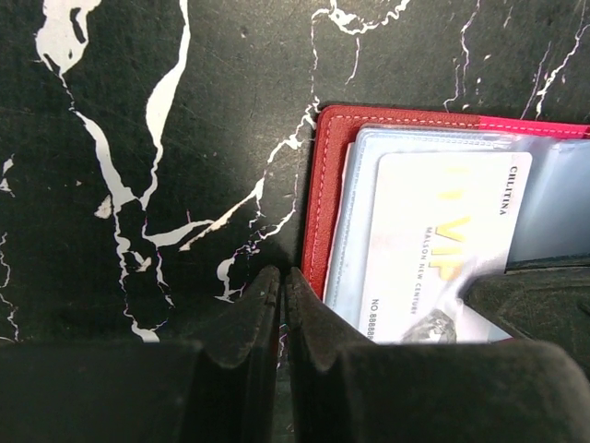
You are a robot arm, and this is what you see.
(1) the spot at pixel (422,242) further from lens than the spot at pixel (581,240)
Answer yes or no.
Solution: No.
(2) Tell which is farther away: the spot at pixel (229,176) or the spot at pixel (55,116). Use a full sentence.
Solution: Depth comparison of the spot at pixel (229,176) and the spot at pixel (55,116): the farther is the spot at pixel (229,176).
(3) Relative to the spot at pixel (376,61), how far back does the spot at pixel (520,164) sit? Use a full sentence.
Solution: Seen from the camera, the spot at pixel (520,164) lies further off than the spot at pixel (376,61) by about 2.1 cm.
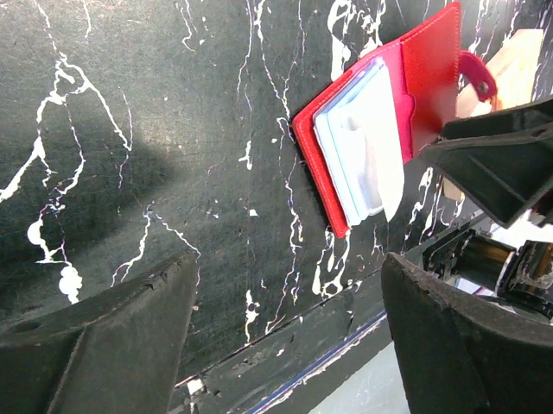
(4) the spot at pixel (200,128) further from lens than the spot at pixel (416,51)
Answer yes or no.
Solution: No.
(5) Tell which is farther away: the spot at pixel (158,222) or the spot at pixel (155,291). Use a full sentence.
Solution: Depth comparison of the spot at pixel (158,222) and the spot at pixel (155,291): the farther is the spot at pixel (158,222).
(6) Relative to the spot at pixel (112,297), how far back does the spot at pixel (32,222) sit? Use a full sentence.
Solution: Seen from the camera, the spot at pixel (32,222) lies further off than the spot at pixel (112,297) by about 5.0 cm.
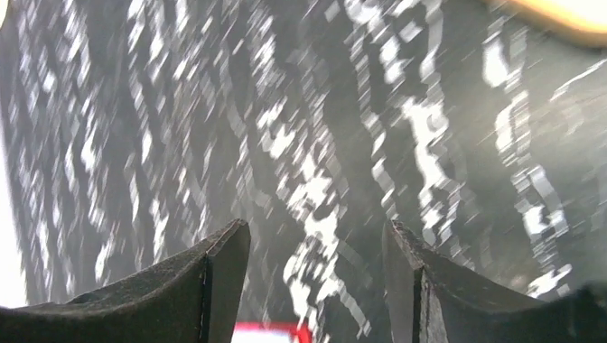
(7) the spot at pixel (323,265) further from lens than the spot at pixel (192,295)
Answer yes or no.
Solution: Yes.
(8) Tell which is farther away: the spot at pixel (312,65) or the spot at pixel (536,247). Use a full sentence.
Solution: Depth comparison of the spot at pixel (312,65) and the spot at pixel (536,247): the farther is the spot at pixel (312,65).
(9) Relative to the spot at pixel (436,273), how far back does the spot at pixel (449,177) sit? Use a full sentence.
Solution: Seen from the camera, the spot at pixel (449,177) lies further off than the spot at pixel (436,273) by about 17.4 cm.
